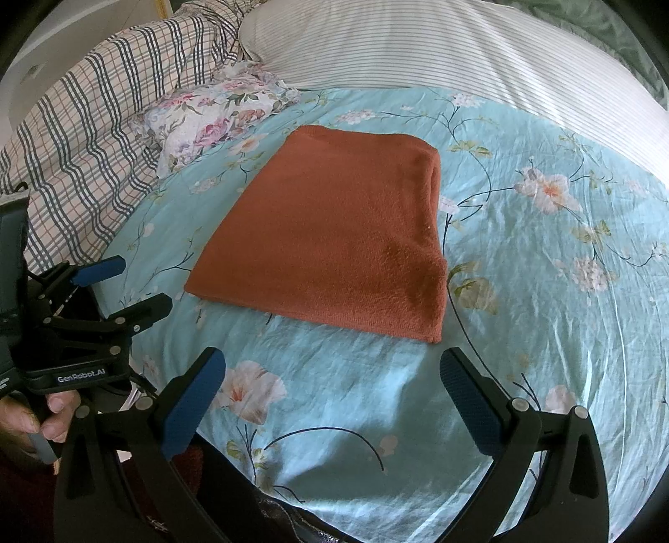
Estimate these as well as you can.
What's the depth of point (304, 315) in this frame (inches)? 7.9 inches
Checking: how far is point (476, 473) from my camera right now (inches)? 4.0 inches
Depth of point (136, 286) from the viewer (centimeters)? 28.4 centimeters
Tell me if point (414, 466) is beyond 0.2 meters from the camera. no
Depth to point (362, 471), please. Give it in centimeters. 13.3 centimeters
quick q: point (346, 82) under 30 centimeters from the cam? no
